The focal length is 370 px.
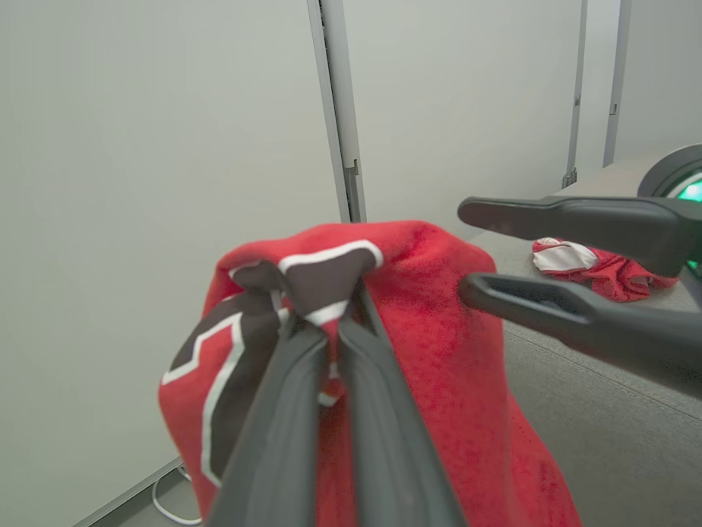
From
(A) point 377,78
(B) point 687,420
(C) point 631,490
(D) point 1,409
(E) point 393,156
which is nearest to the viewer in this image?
(B) point 687,420

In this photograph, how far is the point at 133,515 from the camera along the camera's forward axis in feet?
2.205

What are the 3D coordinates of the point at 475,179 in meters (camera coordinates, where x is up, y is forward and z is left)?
(0.250, 1.101, -0.370)

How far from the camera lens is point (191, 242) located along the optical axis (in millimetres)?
613

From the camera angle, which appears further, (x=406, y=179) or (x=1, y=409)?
(x=406, y=179)

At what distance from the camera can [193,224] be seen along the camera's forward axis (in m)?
0.606

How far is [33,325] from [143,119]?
1.080ft

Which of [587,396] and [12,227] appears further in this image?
[12,227]

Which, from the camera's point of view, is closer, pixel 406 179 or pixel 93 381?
pixel 93 381

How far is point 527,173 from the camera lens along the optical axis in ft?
4.228

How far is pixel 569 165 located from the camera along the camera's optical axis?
1.499 metres

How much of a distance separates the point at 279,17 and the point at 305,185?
0.292 metres

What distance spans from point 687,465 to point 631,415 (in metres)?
0.057

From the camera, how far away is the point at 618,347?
0.089 meters

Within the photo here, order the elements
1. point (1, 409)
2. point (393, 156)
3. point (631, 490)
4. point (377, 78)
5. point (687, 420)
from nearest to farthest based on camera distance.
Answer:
1. point (687, 420)
2. point (631, 490)
3. point (1, 409)
4. point (377, 78)
5. point (393, 156)

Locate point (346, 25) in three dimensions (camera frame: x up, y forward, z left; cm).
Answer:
(45.6, 69.0, 0.9)

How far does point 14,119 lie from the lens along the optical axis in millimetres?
426

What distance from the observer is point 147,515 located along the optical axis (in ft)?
2.201

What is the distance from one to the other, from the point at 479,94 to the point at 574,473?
0.915 m

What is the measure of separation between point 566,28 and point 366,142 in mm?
960

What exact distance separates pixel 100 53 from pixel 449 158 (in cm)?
79.9

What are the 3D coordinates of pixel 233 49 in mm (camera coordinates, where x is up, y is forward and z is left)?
(343, 573, 187)

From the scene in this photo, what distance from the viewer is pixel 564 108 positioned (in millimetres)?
1346
